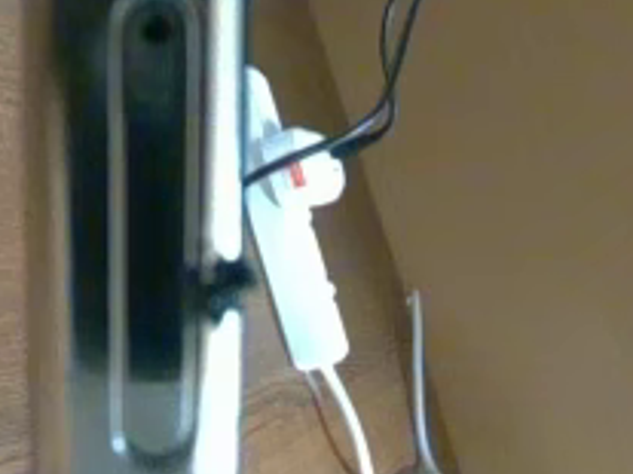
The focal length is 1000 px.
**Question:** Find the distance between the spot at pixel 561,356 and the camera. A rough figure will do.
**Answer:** 0.99 metres

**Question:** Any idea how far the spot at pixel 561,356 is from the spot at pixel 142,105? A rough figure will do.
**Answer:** 0.97 metres

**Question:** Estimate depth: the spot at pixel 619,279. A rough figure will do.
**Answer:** 0.97 metres

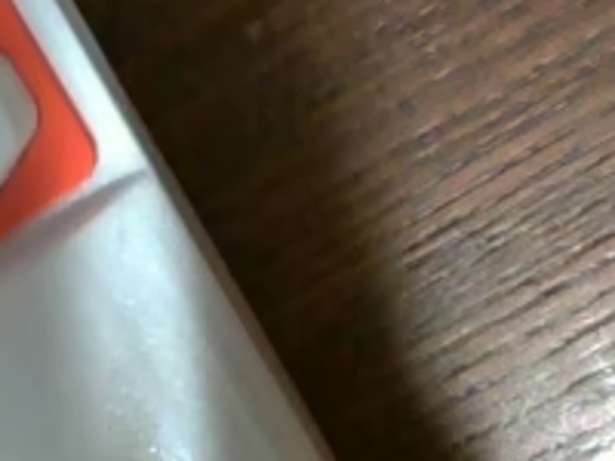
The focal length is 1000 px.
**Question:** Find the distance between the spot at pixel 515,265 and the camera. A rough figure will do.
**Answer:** 0.09 metres

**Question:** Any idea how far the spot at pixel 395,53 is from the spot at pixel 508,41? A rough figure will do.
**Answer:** 0.01 metres

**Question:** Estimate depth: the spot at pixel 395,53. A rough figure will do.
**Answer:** 0.09 metres

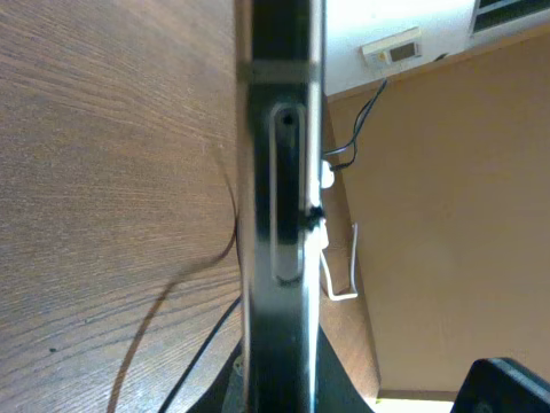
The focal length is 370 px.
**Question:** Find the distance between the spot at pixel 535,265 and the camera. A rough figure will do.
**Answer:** 0.82 metres

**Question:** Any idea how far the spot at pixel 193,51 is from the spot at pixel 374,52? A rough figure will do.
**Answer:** 0.51 metres

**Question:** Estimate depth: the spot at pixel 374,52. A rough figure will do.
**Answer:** 0.80 metres

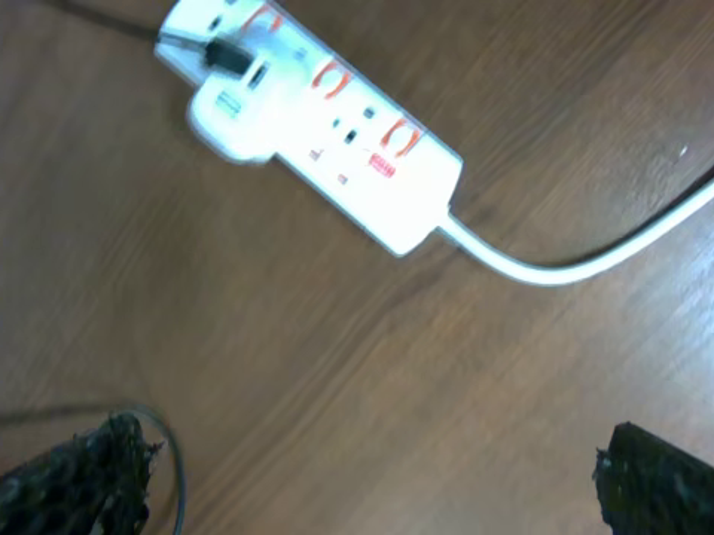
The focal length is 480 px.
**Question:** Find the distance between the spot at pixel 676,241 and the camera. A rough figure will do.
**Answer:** 0.28 metres

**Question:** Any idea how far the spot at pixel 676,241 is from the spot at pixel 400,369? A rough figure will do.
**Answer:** 0.19 metres

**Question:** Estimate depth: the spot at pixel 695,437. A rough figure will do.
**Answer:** 0.29 metres

